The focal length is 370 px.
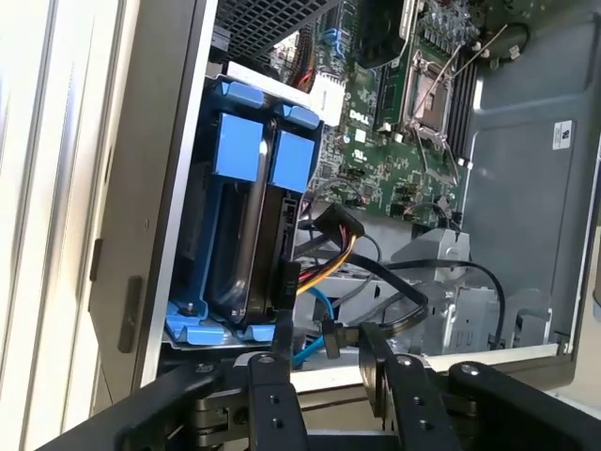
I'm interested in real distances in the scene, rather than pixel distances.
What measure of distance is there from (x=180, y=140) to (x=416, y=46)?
371 millimetres

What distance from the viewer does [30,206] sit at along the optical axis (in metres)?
0.256

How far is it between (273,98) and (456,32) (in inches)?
15.37

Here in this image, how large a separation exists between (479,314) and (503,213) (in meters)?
0.134

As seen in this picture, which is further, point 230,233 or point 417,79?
point 417,79

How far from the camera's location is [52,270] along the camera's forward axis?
0.266 m

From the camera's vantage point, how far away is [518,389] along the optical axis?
0.100m

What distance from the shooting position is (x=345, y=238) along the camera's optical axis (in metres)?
0.194

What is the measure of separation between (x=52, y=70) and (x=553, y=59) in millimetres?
498

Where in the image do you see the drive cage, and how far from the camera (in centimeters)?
(192, 324), 16.7 centimeters

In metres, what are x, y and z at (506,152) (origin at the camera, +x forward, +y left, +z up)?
(0.449, -0.251, 0.094)

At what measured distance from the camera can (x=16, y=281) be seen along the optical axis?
255 millimetres

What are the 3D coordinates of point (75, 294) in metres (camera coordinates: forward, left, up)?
(0.275, 0.169, -0.048)

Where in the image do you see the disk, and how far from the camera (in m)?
(246,254), 0.177 m

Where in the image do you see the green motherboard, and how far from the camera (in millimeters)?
(394, 160), 413 millimeters

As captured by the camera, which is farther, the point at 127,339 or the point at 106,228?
the point at 106,228

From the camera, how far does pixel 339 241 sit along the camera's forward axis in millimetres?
196

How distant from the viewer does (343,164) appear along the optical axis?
0.371 m

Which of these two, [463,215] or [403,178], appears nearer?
[403,178]

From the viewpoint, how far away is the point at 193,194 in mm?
235
